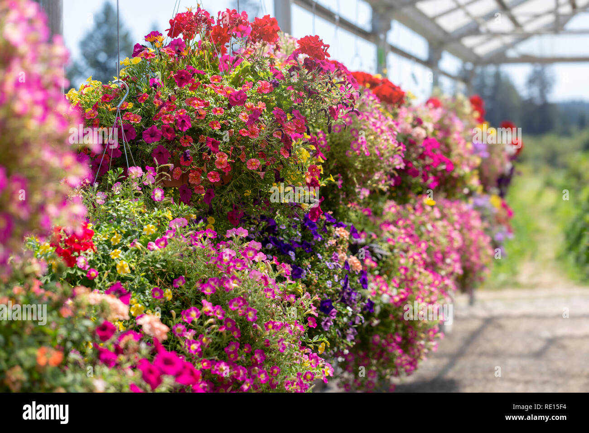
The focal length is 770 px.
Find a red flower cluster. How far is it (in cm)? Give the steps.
Location: (381, 88)
Edge pixels: (352, 72), (404, 101)
Size in the image = √((404 - 352)² + (101 - 72)²) = 60 px
Physical size ≈ 26.1 cm
Distance from the camera = focal length × physical size / size in the image = 770 × 26.1 / 60 = 334.9 cm
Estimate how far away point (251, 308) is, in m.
2.337
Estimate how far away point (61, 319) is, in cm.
206.6
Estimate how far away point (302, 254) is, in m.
2.758
